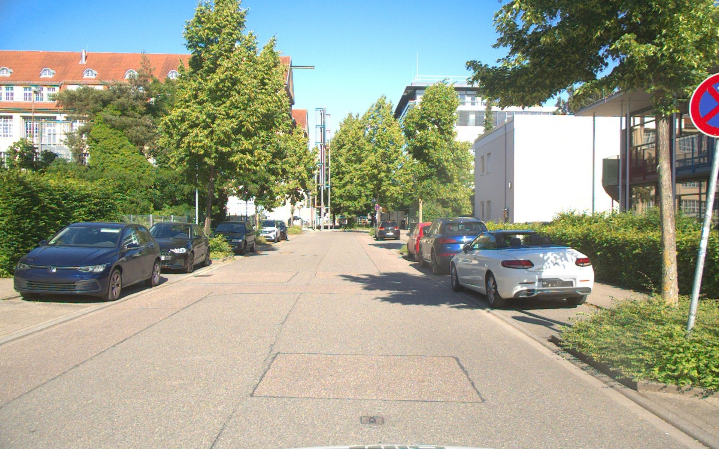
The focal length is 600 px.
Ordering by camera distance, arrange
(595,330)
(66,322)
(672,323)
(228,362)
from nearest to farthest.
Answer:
(672,323) < (228,362) < (595,330) < (66,322)

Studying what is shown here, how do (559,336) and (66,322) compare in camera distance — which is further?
(66,322)

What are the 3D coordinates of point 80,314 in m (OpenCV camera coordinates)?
(-4.85, 1.53, 10.30)

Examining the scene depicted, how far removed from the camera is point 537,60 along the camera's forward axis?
7307 millimetres

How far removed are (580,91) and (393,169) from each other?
2099 inches

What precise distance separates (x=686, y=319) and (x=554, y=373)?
1.43 m

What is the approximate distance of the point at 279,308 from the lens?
1082cm

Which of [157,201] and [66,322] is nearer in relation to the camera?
[66,322]

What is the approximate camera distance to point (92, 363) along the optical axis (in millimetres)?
6710

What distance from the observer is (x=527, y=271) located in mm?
10489

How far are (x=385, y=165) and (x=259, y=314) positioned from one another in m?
54.0

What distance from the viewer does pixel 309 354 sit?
23.5ft

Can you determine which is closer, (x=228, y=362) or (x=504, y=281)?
(x=228, y=362)

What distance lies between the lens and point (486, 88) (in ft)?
24.4

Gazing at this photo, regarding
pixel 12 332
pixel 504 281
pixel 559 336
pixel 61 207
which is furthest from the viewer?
pixel 61 207

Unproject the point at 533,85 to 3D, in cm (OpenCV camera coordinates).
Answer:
(204, -156, 733)

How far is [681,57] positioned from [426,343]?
14.3 feet

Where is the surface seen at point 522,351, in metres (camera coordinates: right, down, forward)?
(1.96, 1.55, 7.51)

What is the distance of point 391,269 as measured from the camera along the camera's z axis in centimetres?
2035

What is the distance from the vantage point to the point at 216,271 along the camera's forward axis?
19.6 meters

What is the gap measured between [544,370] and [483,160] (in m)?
46.2

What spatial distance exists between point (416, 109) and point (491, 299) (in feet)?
65.4

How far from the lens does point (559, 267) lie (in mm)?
10435
